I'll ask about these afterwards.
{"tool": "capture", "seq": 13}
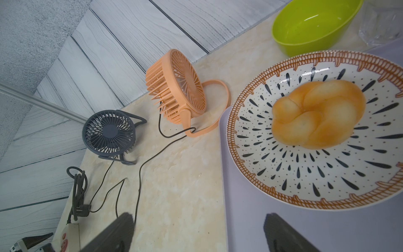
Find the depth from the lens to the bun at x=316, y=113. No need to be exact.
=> 169 mm.
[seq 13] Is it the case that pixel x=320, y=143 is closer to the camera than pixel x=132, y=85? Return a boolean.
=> True
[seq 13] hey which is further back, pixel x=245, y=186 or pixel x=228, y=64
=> Pixel x=228, y=64.
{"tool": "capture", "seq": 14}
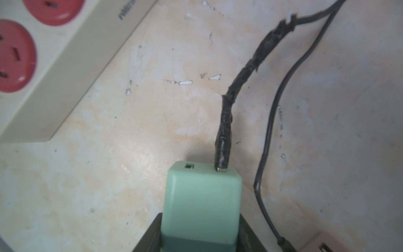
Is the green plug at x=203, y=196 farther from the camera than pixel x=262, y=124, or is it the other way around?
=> Pixel x=262, y=124.
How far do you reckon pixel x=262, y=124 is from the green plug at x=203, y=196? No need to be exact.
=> 61 mm.
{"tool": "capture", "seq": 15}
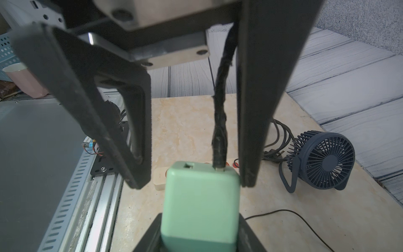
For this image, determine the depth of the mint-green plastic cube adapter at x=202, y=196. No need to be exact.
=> 73 mm.
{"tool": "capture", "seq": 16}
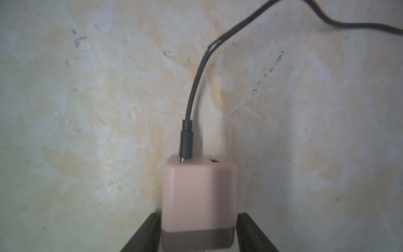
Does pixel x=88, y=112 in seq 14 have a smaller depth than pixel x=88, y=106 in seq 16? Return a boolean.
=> False
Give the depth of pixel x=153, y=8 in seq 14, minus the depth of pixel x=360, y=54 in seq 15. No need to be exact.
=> -316 mm.
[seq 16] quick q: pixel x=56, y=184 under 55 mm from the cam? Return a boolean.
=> False
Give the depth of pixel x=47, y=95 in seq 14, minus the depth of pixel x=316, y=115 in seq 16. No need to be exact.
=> -21 mm.
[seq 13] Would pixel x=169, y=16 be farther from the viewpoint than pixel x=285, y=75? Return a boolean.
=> True
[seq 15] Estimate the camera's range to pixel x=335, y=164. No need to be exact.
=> 315 mm.
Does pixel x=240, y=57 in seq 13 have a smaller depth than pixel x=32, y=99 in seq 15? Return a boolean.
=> True
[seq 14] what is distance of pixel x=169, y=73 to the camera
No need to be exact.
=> 102 mm.
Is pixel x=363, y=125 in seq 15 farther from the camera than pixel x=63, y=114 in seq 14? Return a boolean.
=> True
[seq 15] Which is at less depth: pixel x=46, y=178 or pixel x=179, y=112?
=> Pixel x=46, y=178.
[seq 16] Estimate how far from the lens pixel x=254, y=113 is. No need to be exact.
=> 100 mm.
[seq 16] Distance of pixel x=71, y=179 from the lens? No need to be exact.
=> 87 mm.
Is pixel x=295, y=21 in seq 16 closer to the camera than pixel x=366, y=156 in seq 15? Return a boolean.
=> True
